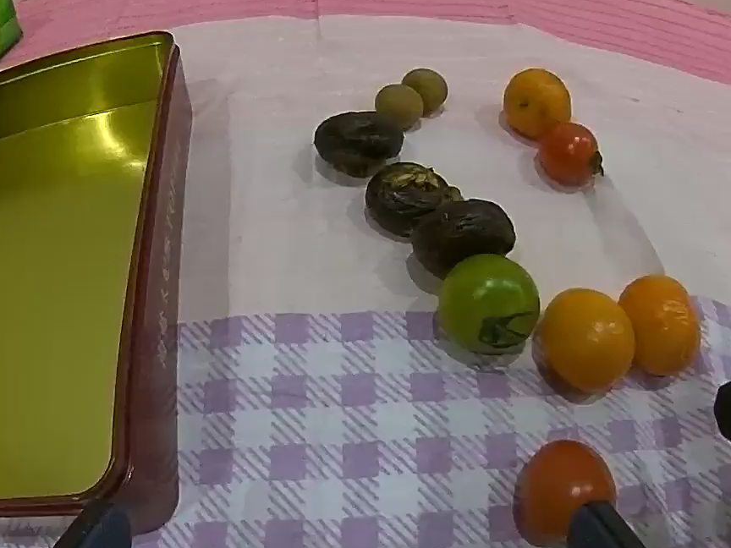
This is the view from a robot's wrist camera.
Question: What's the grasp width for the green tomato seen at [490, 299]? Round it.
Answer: 4 cm.

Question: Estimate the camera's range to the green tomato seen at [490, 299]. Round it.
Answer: 17 cm.

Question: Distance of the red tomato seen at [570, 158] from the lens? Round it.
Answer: 23 cm.

